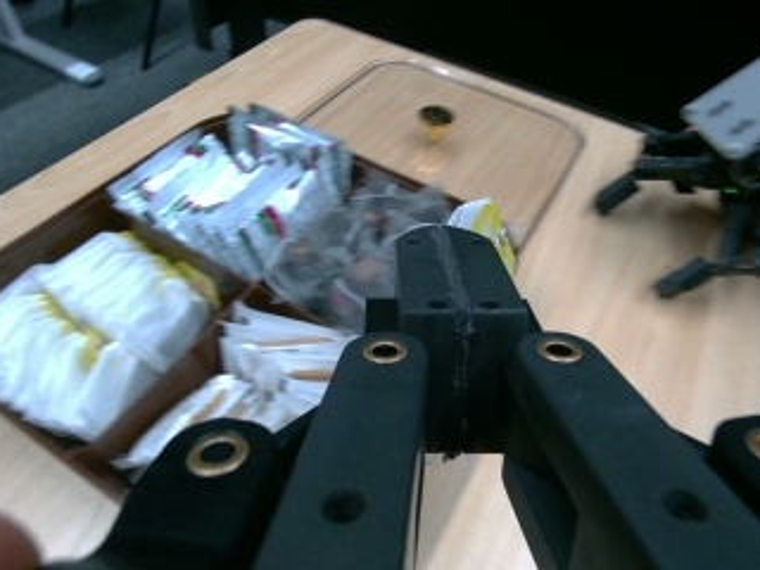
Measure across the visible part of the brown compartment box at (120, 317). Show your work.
Real size ≈ 13.3 cm
Opposite edges: (31, 434), (179, 242)
Size in the image = √((179 - 31)² + (434 - 242)²) = 242 px
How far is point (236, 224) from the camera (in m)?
0.323
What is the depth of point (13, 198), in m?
0.399
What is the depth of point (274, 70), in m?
0.551
